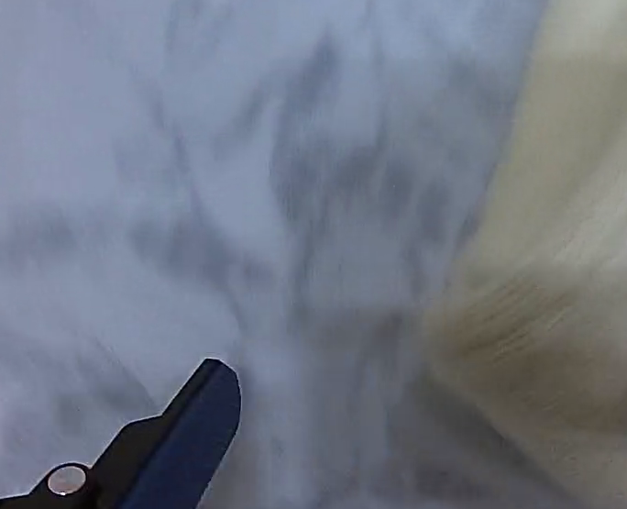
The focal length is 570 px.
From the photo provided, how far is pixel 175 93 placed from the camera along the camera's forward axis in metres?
0.14

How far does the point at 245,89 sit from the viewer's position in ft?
0.48

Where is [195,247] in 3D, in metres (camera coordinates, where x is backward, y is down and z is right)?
(-0.137, -0.001, -0.029)

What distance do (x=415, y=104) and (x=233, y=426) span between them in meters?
0.10

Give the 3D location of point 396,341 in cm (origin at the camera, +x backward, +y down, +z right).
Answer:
(-13.7, 2.2, 2.0)

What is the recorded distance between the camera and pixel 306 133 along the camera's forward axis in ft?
0.47

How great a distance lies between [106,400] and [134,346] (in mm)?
15

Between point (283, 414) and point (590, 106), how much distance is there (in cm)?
11.7

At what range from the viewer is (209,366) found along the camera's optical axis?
11.6cm

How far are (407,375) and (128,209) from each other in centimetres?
8.0

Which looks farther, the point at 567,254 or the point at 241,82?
the point at 241,82

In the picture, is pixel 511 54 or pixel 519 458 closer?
pixel 519 458

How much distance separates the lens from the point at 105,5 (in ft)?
0.48

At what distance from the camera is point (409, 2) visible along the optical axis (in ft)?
0.51

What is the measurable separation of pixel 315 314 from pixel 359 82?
0.207ft

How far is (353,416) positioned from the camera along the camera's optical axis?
0.438 feet

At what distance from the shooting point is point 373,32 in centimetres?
15.2

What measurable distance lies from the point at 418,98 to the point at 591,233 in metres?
0.06

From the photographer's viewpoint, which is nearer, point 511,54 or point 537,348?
point 537,348

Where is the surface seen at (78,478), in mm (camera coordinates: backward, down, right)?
(-78, 35, -38)

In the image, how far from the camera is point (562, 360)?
0.12 meters
